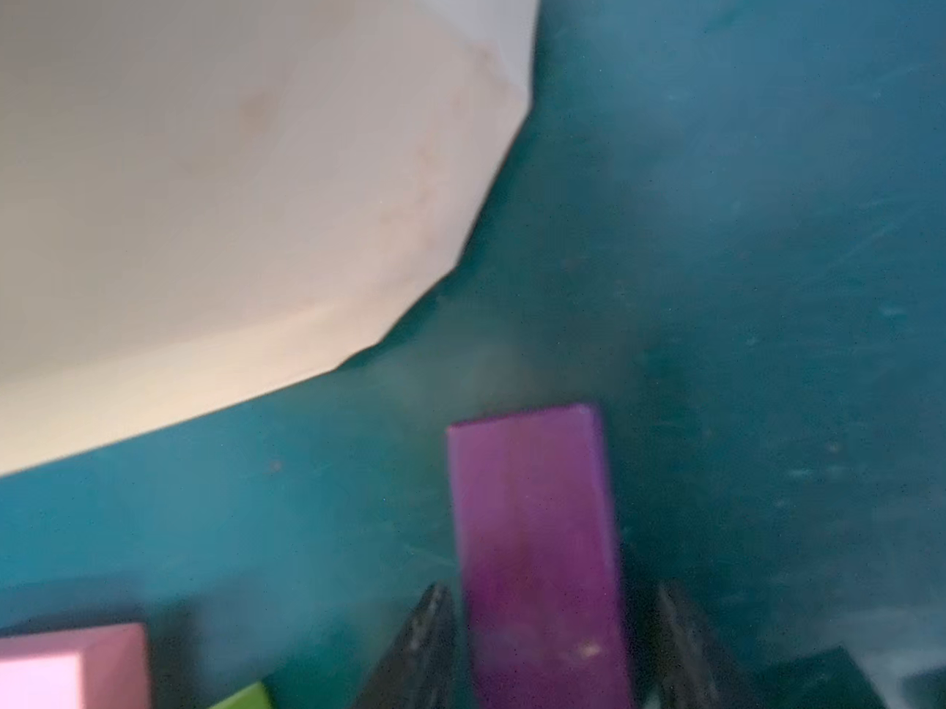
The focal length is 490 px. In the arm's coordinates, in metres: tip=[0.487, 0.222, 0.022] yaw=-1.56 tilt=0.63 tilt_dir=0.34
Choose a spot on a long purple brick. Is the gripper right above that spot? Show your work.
Long purple brick: at (533, 530)
Going straight down, the gripper lands at: (546, 617)
Offset right in the image ≈ 0.000 m
Offset up in the image ≈ 0.017 m
Image right, in the arm's axes = (cos(yaw), sin(yaw)) = (cos(-1.56), sin(-1.56)) = (0.011, -1.000)
Image up, in the arm's axes = (-sin(yaw), cos(yaw)) = (1.000, 0.011)
Move = offset right × image right + offset up × image up = 0.000 × (0.011, -1.000) + 0.017 × (1.000, 0.011) = (0.017, 0.000) m
New position = tip + move = (0.487, 0.222) + (0.017, 0.000) = (0.504, 0.222) m
Distance to move = √(0.017² + 0.000²) = 0.017 m
Lined up (within 0.02 m)? 0.017 < 0.02, so yes
